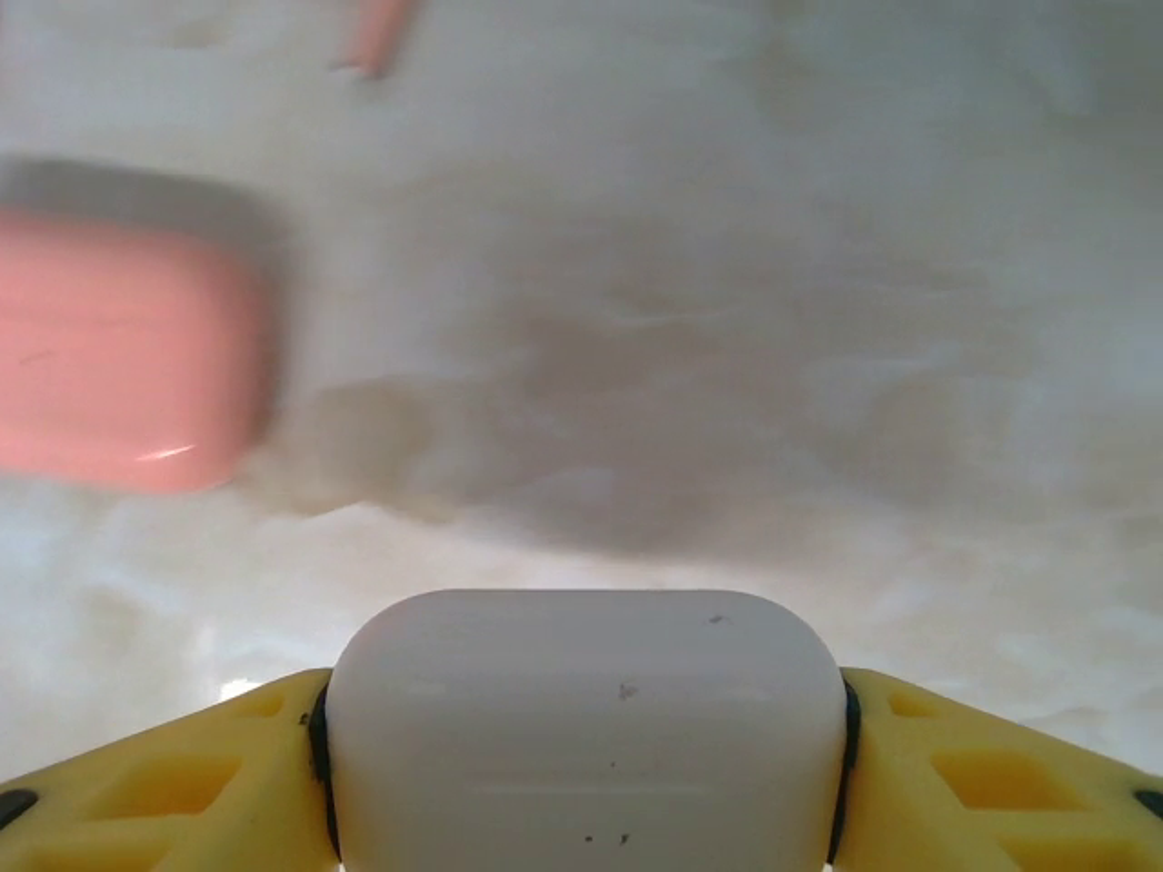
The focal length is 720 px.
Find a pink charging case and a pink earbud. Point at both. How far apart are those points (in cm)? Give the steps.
Pink charging case: at (119, 355), depth: about 11.2 cm
Pink earbud: at (375, 28), depth: about 12.1 cm
Offset across the image: about 6.9 cm
Depth offset = 12.1 - 11.2 = 0.9 cm
Straight-line distance = sqrt(offset across the image^2 + depth offset^2) = sqrt(6.9^2 + 0.9^2) = 7.0 cm
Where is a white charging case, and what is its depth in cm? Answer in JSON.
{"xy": [584, 720], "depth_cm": 7.4}
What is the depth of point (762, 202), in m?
0.127
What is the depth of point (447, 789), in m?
0.075
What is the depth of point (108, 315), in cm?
11.1
